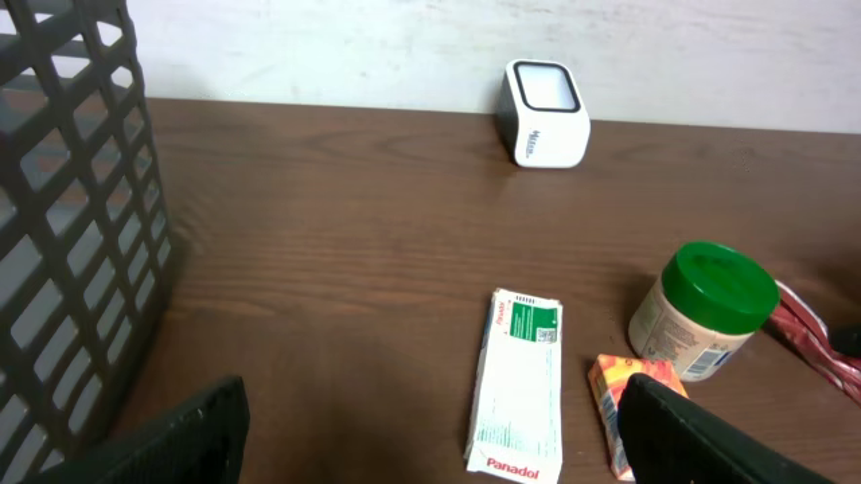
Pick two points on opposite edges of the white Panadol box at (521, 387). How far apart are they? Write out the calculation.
True span ≈ 5.3 cm
Edge pixels: (476, 381), (559, 392)
Span in the image = √((559 − 476)² + (392 − 381)²) = 84 px
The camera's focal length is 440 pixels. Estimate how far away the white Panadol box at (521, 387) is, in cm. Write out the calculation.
Depth = focal length × true span / span in the image = 440 × 5.3 / 84 = 27.8 cm
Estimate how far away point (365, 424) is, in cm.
27.2
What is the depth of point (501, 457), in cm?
24.4
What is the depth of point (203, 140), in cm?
49.3
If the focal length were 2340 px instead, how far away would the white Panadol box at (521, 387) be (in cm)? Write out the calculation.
Depth = focal length × true span / span in the image = 2340 × 5.3 / 84 = 147.6 cm
